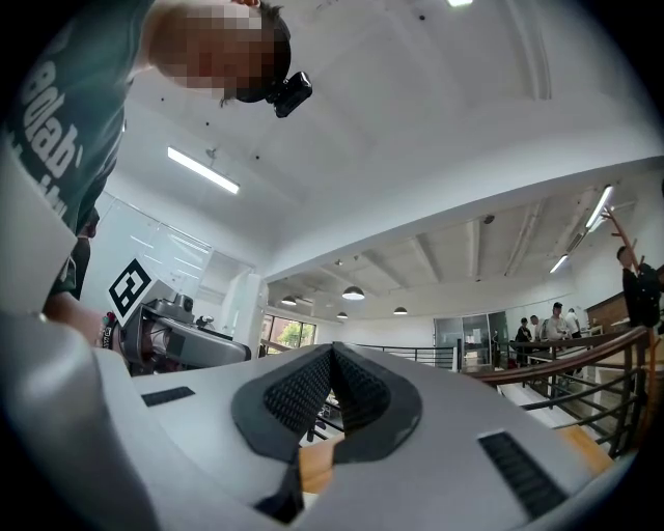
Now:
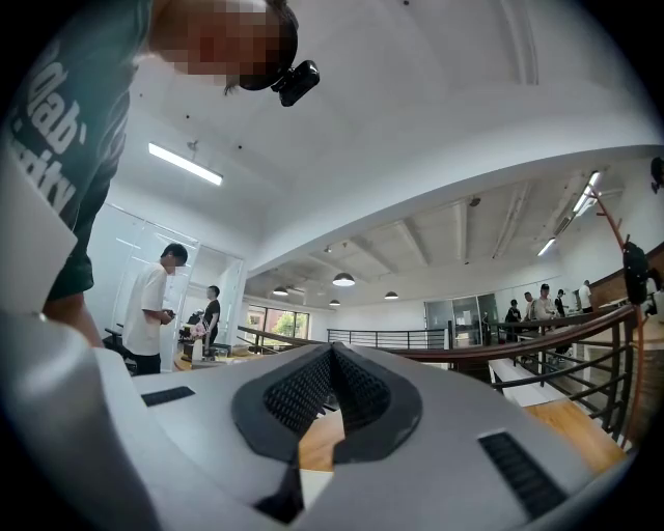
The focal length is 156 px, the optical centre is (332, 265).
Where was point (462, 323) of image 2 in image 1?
[471, 341]
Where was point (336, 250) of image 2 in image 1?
[347, 263]
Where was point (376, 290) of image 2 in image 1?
[385, 305]
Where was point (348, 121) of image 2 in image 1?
[363, 137]
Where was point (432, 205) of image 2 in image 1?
[447, 224]
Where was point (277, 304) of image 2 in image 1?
[285, 313]
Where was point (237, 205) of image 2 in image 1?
[251, 214]
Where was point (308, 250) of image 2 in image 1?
[320, 262]
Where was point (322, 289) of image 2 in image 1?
[330, 301]
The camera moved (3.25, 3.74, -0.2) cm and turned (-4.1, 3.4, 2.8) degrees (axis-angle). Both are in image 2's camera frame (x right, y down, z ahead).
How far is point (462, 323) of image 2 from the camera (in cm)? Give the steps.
Same point in image 1: (471, 341)
Lens distortion: too large to triangulate
Estimated depth ≈ 464.9 cm
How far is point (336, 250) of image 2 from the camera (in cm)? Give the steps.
Same point in image 1: (347, 263)
Lens distortion: small
Corrected for the turn = (347, 263) rotated by (4.1, -3.4, -2.8) degrees = (337, 251)
Parallax in x = 337 - 336 = 1 px, too small to triangulate
Estimated depth ≈ 472.2 cm
